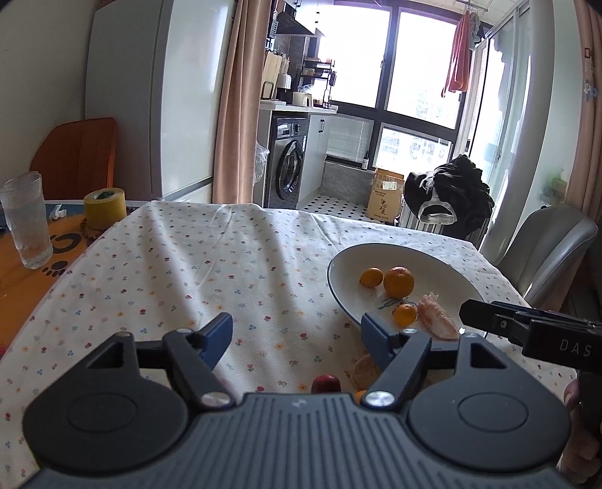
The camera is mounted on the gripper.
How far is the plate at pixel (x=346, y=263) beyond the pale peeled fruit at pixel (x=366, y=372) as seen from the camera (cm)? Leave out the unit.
12.5

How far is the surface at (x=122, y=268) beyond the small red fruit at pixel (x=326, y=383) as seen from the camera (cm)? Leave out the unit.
10.8

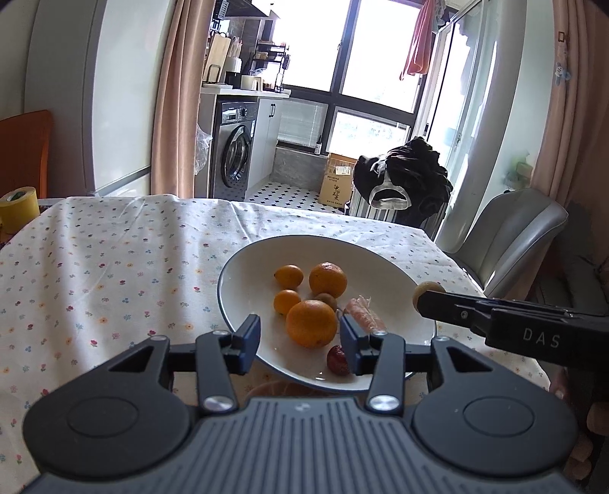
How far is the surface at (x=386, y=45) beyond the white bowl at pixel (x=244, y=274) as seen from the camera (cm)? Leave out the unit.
175.5

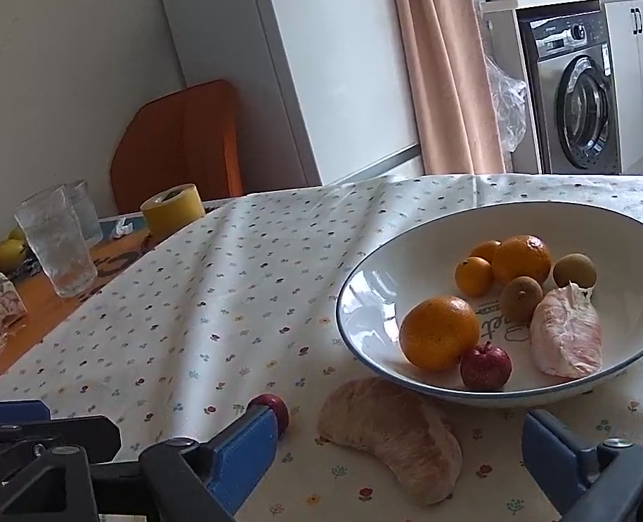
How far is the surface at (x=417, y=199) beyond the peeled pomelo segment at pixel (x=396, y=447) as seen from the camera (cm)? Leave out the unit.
30.4

